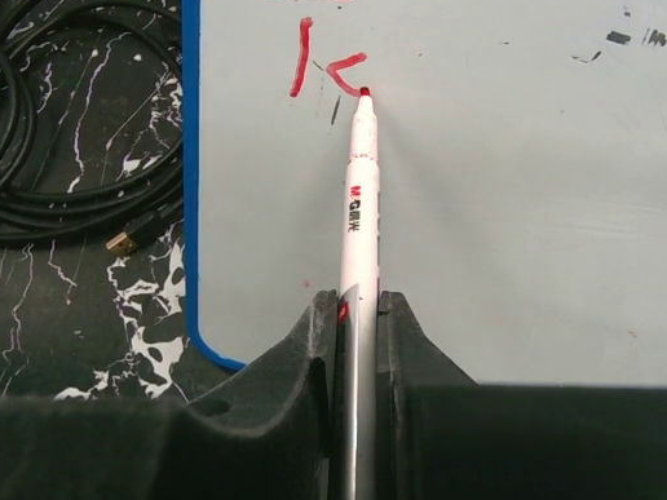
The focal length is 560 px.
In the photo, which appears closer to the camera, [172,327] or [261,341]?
[261,341]

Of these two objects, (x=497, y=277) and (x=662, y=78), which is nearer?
(x=662, y=78)

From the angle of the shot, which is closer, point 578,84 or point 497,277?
point 578,84

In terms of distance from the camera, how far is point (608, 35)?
15.0cm

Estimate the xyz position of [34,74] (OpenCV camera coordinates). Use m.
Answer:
(-0.181, -0.107, 0.356)

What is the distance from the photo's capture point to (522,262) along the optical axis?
20.0 centimetres

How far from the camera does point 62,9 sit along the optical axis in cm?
36.3

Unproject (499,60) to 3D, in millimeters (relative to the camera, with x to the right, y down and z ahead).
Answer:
(50, -57, 163)

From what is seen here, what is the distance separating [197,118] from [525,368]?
162 mm

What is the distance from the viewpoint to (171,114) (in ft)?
1.14

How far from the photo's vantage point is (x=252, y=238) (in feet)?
0.75

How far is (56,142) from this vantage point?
34.2 centimetres

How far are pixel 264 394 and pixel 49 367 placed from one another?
263 mm

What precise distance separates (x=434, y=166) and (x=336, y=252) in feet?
0.18

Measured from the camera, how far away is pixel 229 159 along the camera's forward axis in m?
0.21

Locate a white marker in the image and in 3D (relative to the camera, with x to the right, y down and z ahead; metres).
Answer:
[358,195], at (0.007, -0.015, 0.152)

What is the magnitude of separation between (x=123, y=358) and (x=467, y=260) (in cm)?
19.3

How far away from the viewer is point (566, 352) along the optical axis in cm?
21.7

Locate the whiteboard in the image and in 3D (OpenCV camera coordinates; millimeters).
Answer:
(618, 207), at (95, -14, 178)
